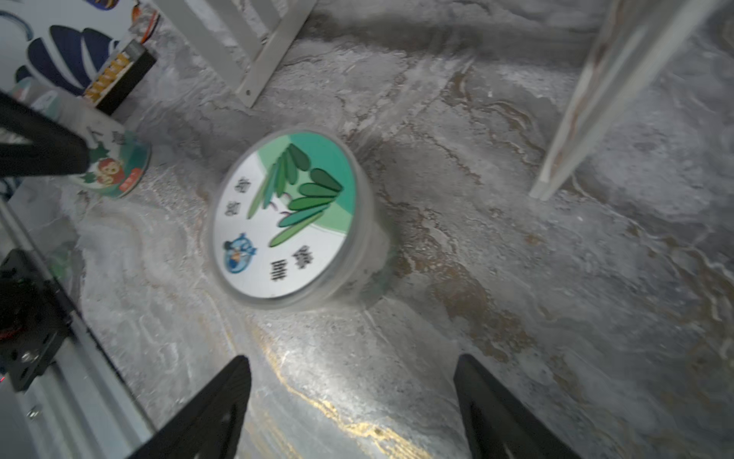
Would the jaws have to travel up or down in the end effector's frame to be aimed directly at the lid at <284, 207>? up
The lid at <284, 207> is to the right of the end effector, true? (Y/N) N
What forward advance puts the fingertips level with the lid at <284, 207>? 1.8 in
